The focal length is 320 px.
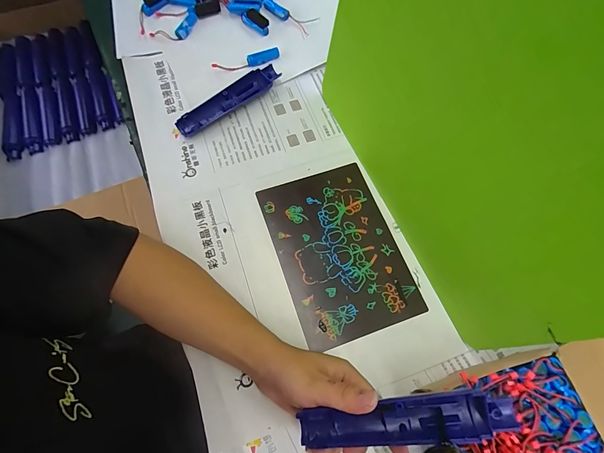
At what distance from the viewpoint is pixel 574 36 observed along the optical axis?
0.462 metres

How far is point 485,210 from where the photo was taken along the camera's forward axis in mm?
613

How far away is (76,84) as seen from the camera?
0.678m

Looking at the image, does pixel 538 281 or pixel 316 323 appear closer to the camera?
pixel 316 323

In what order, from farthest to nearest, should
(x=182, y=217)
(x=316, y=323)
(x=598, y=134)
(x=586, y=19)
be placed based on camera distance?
(x=598, y=134) → (x=586, y=19) → (x=182, y=217) → (x=316, y=323)

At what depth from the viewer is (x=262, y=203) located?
415mm

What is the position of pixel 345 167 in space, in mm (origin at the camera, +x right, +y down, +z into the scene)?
(60, -81, 438)

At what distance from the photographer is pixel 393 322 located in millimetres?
365

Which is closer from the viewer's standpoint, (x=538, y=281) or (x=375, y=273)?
(x=375, y=273)

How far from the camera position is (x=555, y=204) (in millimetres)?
580

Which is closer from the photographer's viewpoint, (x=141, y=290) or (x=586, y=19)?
(x=141, y=290)

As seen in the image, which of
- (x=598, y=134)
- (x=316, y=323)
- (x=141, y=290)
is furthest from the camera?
(x=598, y=134)

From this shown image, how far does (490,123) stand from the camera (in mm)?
536

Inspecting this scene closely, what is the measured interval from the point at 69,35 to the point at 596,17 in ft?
3.075

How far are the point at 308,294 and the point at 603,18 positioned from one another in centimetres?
56.1

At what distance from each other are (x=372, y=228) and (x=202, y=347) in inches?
9.43

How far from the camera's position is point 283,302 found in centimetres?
37.3

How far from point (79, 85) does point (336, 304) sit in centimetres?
71.5

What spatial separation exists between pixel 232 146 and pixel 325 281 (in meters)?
0.226

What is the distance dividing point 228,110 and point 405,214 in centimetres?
40.0

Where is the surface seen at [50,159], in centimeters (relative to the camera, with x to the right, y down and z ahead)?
(-49.7, -13.1, 63.4)

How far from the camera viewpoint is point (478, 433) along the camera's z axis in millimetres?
249

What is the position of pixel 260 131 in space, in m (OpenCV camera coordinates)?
(-0.059, -0.133, 0.451)
